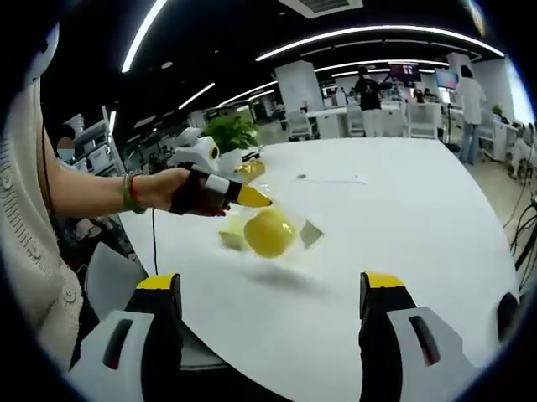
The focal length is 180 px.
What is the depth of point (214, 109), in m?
5.265
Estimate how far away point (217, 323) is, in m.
0.241
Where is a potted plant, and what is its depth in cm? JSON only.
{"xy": [232, 133], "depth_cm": 84.9}
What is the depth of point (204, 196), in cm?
26.6
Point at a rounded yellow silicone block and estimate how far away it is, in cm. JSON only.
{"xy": [269, 232], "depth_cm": 25.4}
